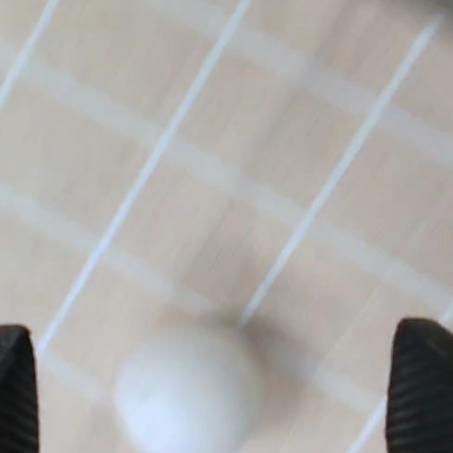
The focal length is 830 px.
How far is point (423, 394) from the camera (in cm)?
10.1
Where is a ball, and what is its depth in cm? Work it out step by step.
Position in the image: (189, 375)
Endpoints: (114, 396), (261, 396)
Span in pixels = 261 - 114 = 147 px
Physical span: about 4.3 cm
Distance = focal length * physical span / span in pixels = 830 * 4.3 / 147 = 24.3 cm
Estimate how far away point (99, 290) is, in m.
0.253
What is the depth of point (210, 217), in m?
0.247
